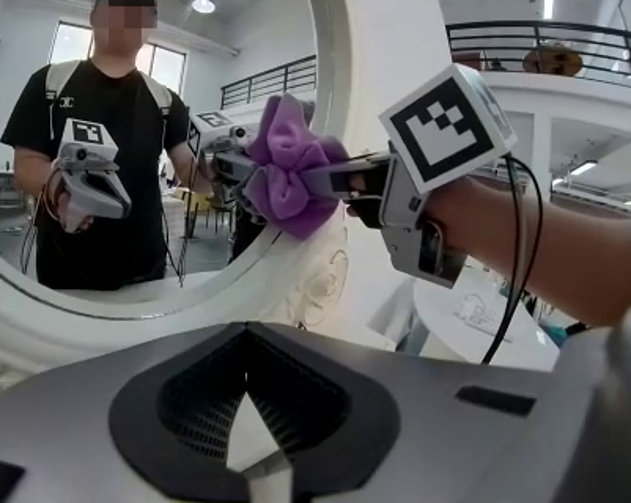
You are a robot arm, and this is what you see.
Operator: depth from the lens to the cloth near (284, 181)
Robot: 244 millimeters
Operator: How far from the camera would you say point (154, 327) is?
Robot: 188 millimeters
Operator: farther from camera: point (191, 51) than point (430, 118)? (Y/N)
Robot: Y
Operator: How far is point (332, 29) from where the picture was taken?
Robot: 268 millimeters
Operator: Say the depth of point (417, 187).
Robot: 161 millimeters
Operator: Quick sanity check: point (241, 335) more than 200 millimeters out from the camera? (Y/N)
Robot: N
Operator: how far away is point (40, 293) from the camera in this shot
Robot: 113 millimeters
